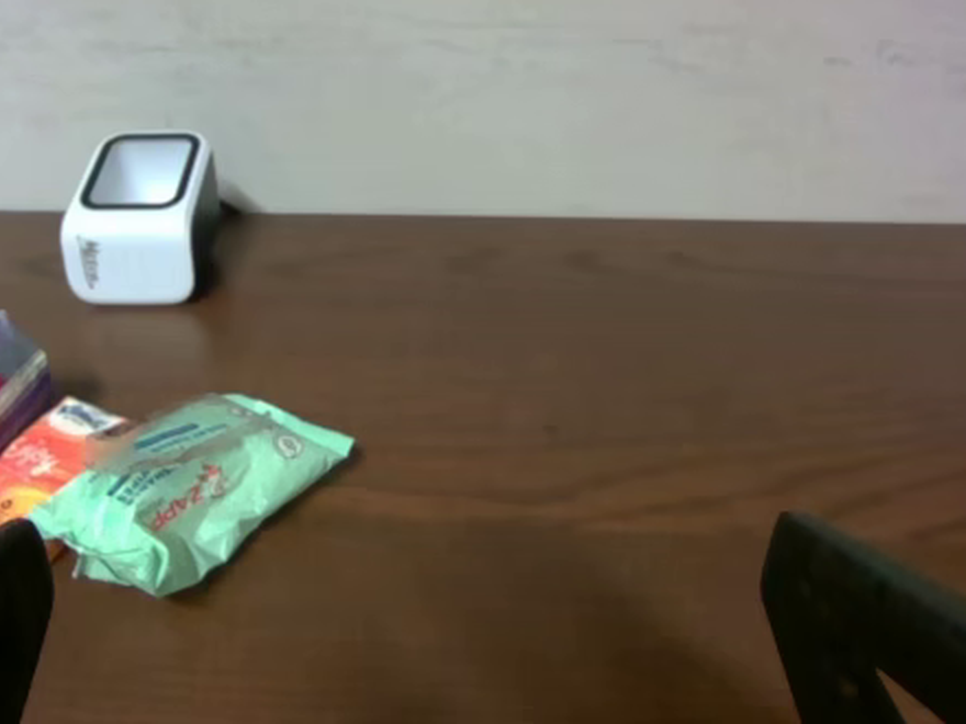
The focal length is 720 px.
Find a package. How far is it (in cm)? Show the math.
Location: (185, 481)
Edge pixels: (79, 574), (273, 406)
Size in the image = sqrt((273 - 79)**2 + (574 - 406)**2) = 257 px
Physical size ~ 11.1 cm
Depth = focal length * physical size / size in the image = 720 * 11.1 / 257 = 31.1 cm
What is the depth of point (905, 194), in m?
0.56
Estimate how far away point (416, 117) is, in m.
0.56
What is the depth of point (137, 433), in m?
0.32
